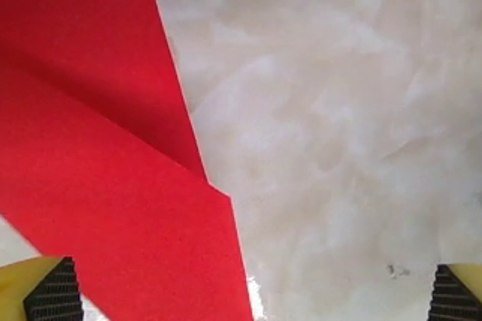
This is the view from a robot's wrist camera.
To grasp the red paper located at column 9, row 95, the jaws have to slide left.
